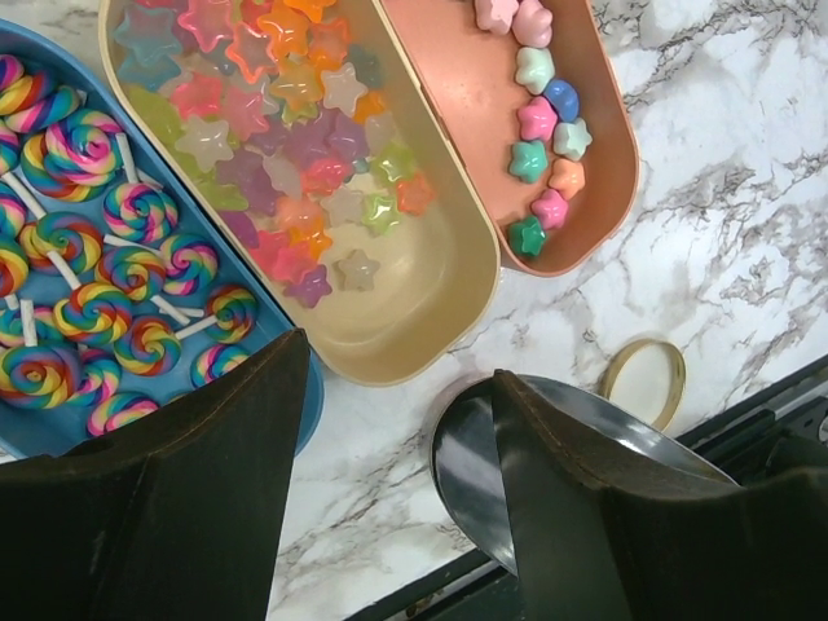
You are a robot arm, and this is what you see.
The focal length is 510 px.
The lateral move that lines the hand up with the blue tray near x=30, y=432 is 0.140m left.
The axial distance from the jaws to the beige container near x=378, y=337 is 0.081m.
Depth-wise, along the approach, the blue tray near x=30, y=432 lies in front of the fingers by 0.006m.
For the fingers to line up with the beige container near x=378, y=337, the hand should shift 0.014m left.
